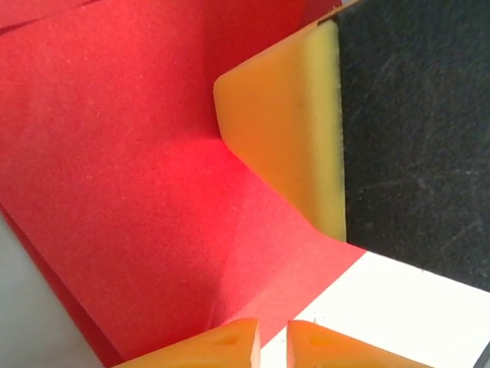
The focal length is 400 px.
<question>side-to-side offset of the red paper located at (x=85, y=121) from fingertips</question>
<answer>left: 0.035 m</answer>
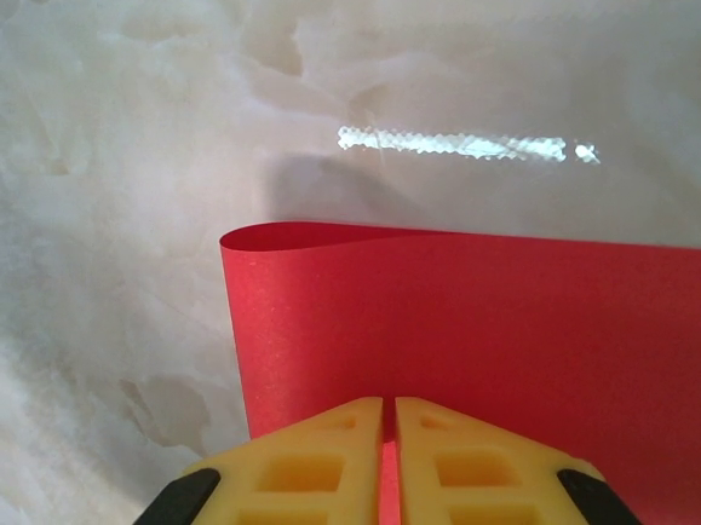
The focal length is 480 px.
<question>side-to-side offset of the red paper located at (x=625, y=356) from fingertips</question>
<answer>right: 0.036 m</answer>
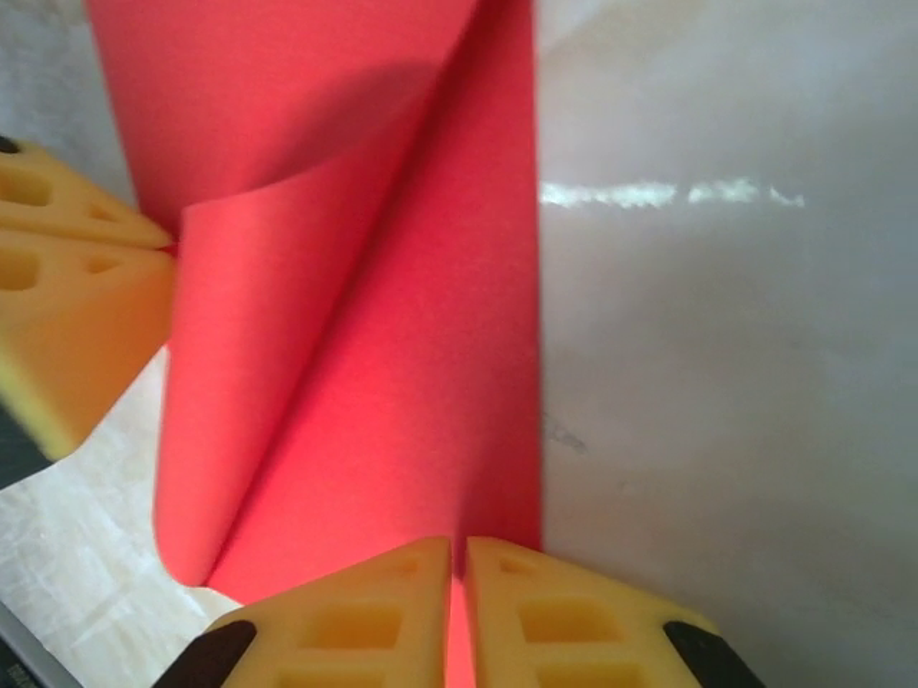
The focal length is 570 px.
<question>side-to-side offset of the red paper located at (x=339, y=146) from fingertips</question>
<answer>left: 0.018 m</answer>
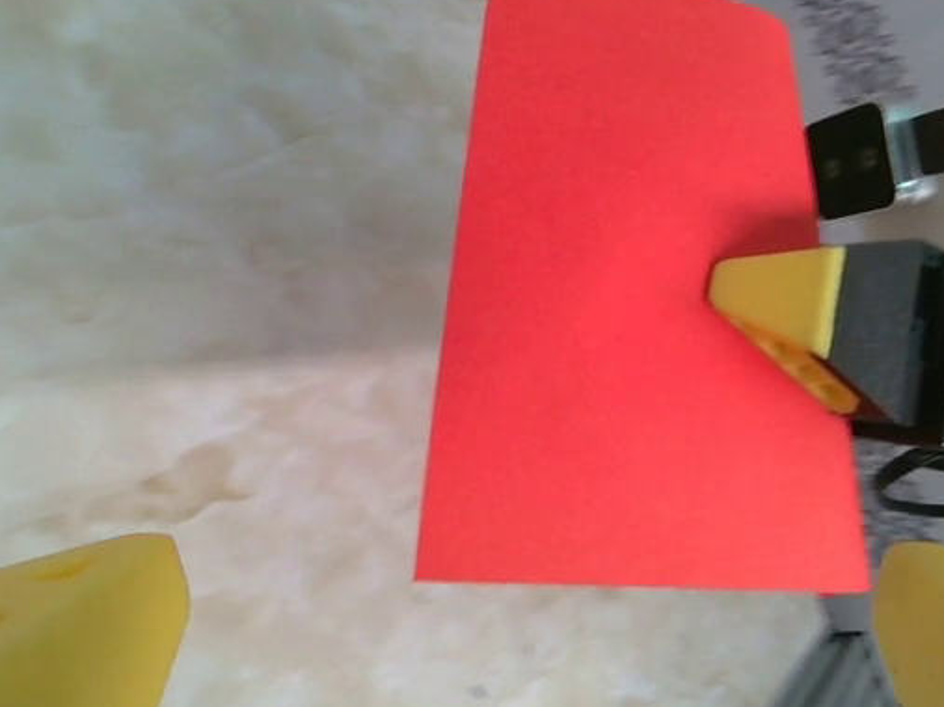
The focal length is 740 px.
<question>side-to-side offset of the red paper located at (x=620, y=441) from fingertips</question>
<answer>right: 0.024 m</answer>
